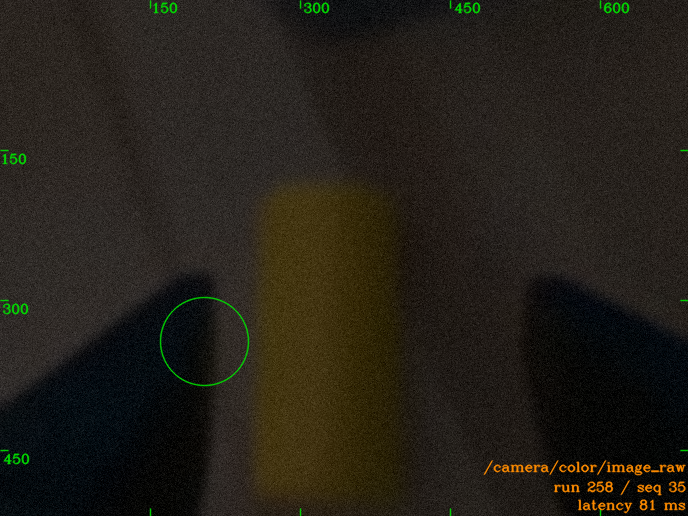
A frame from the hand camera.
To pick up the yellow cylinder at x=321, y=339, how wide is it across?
~30 mm

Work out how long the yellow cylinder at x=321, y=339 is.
~63 mm

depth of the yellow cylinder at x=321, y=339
~182 mm

